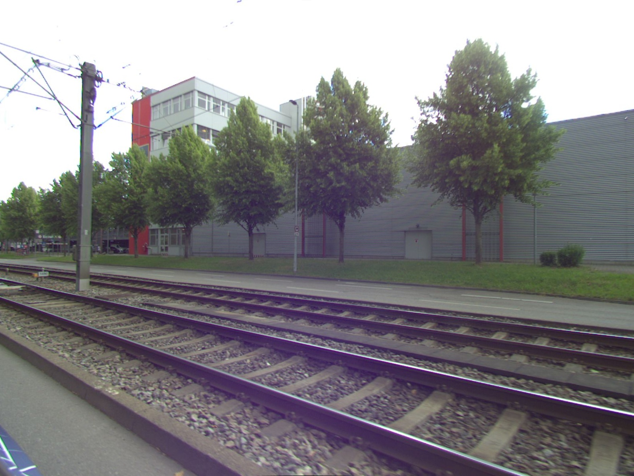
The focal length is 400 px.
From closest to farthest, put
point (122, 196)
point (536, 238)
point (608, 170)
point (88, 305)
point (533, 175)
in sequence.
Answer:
point (88, 305) < point (533, 175) < point (536, 238) < point (608, 170) < point (122, 196)

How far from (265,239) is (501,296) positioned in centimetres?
2968

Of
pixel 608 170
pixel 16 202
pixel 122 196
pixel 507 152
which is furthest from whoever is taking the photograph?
pixel 16 202

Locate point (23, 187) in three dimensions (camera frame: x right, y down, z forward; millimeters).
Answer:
(-52148, -8669, 69358)

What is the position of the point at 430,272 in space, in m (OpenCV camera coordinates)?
(6.16, 1.79, 21.50)

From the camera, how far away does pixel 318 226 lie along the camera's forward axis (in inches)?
1466

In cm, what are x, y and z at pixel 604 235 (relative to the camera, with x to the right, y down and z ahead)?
(1747, -13, 2435)

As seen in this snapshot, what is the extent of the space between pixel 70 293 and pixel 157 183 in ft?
86.7

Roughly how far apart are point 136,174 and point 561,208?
40459mm

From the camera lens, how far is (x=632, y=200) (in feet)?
77.4

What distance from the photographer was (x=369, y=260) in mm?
32059

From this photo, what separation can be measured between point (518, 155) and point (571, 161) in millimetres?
8321

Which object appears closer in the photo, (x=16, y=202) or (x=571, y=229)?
(x=571, y=229)

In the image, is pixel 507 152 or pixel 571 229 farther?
pixel 571 229

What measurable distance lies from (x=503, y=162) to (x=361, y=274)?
934 centimetres

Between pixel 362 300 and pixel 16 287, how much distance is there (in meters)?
12.5

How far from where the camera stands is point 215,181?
99.9 feet

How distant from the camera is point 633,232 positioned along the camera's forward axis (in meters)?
23.5

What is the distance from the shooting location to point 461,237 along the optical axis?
96.6ft

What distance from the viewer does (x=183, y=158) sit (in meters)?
38.1

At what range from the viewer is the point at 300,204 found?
26.0m

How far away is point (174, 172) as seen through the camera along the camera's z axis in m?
36.1

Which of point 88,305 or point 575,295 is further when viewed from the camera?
point 575,295
